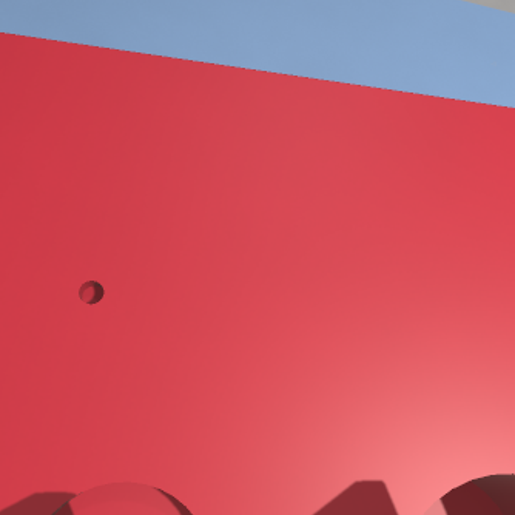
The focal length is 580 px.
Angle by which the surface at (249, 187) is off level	0 degrees
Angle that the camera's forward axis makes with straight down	20 degrees
